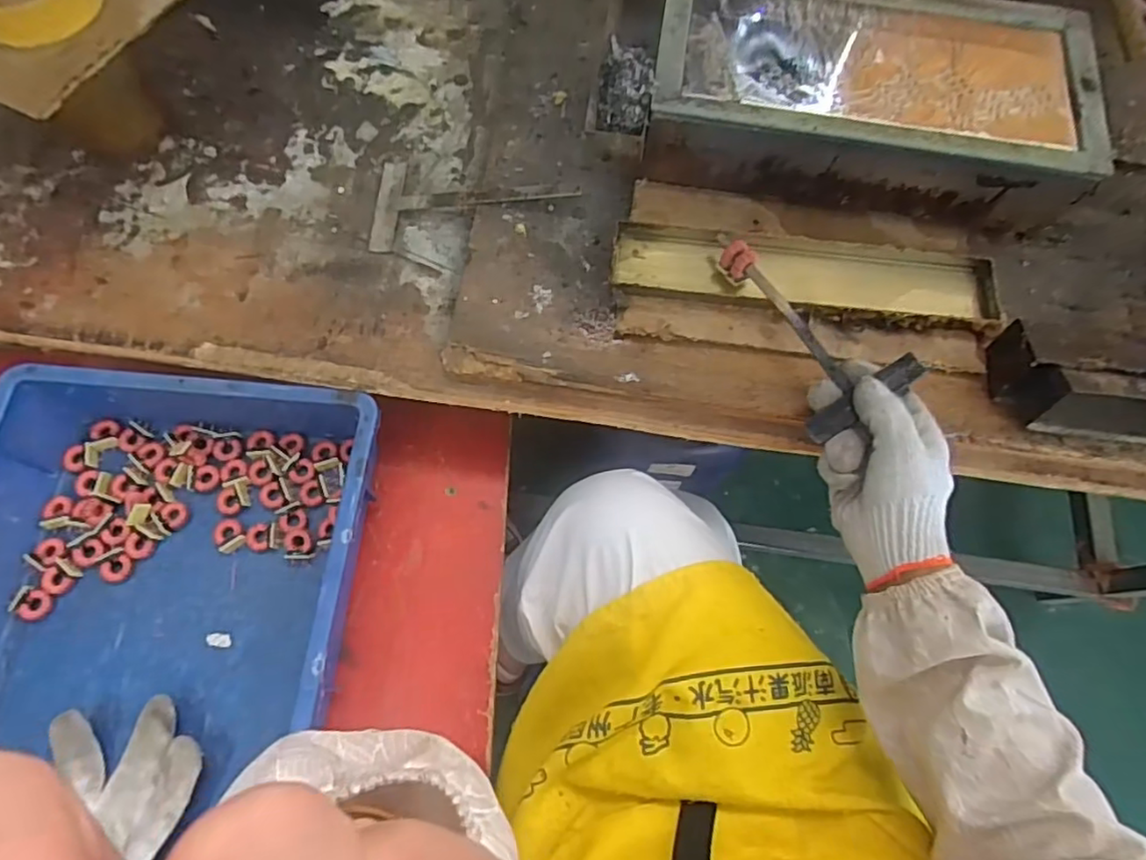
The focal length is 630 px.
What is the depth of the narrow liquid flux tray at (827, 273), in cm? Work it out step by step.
Edge pixels: (613, 253), (992, 292)
Real size across the view ≈ 31.0 cm
Size in pixels = √((992 - 613)² + (292 - 253)²) = 381 px
Depth = focal length × real size / size in pixels = 630 × 31.0 / 381 = 51.3 cm
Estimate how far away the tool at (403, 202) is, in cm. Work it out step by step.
Edge pixels: (382, 166), (580, 195)
Real size across the view ≈ 16.9 cm
Size in pixels = √((580 - 382)² + (195 - 166)²) = 200 px
Depth = focal length × real size / size in pixels = 630 × 16.9 / 200 = 53.2 cm
